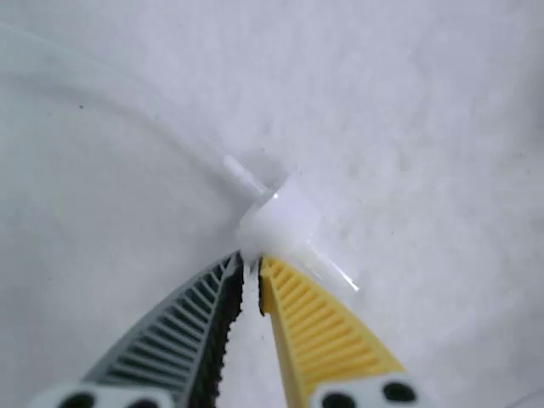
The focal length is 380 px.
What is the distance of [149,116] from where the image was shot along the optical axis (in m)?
0.138

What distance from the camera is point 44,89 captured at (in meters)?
0.141

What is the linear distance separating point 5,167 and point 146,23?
78 millimetres

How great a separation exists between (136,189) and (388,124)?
9.3 centimetres

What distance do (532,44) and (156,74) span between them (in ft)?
0.401

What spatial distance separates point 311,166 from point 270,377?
3.29 inches

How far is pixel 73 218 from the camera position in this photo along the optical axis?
0.148 meters

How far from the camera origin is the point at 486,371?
138 millimetres

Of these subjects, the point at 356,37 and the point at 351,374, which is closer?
the point at 351,374

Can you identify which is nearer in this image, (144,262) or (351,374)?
(351,374)

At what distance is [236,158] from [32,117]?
7.8 cm

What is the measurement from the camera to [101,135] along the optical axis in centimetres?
14.1

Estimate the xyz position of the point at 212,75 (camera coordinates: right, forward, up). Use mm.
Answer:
(-21, 132, 44)

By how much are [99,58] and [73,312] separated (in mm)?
99

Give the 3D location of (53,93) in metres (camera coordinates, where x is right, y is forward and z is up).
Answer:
(-0.081, 0.140, 0.040)

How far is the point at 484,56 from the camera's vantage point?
0.121m

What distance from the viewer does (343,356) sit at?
0.282 ft

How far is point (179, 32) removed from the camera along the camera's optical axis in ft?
0.431

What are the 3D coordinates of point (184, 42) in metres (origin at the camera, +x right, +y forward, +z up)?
(-0.031, 0.132, 0.055)

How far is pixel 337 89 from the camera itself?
12.8cm
